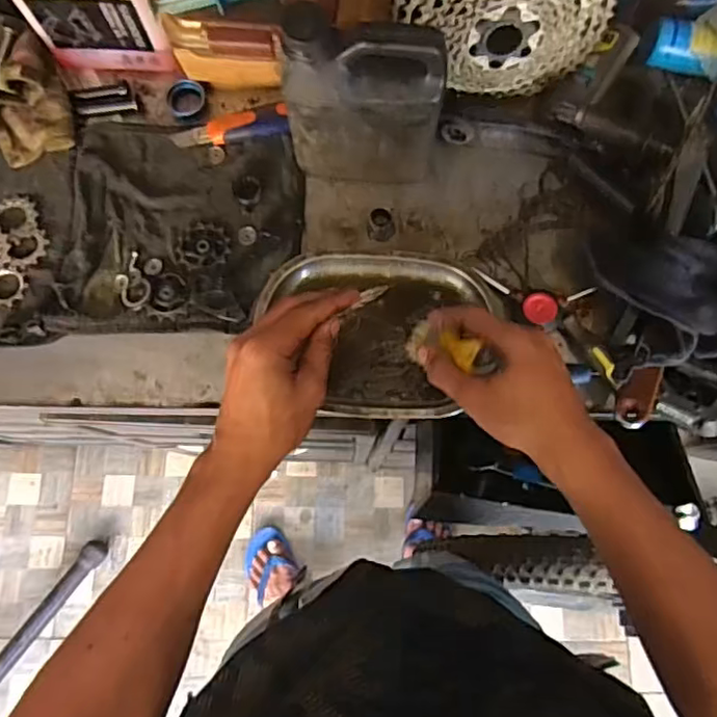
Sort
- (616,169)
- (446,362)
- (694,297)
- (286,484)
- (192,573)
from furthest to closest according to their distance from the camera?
1. (286,484)
2. (616,169)
3. (694,297)
4. (446,362)
5. (192,573)

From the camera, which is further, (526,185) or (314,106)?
(526,185)

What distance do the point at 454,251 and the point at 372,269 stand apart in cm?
8.6

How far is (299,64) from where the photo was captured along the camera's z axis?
0.459m

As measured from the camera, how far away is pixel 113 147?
615 millimetres

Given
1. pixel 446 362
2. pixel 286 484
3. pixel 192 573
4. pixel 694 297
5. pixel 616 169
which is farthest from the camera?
pixel 286 484

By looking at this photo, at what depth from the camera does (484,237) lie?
608mm

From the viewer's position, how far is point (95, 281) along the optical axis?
0.593m

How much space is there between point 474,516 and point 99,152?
53.3cm

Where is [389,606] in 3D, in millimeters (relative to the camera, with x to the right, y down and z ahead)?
(20, 155, 403)

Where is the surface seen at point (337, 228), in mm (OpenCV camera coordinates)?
(-21, -130, 613)

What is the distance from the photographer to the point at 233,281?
1.954ft

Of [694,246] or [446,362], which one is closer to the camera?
[446,362]

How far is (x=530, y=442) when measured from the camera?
0.441 metres

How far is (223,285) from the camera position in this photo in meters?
0.594

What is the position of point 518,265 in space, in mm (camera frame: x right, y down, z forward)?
(155, -91, 600)

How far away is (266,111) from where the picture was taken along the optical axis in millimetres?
604

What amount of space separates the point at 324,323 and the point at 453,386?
4.26 inches

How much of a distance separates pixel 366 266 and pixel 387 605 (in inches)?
12.03

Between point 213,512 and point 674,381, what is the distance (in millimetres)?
431

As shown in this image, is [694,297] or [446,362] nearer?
[446,362]

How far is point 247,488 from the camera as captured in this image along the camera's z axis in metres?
0.429

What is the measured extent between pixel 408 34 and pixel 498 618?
1.314ft
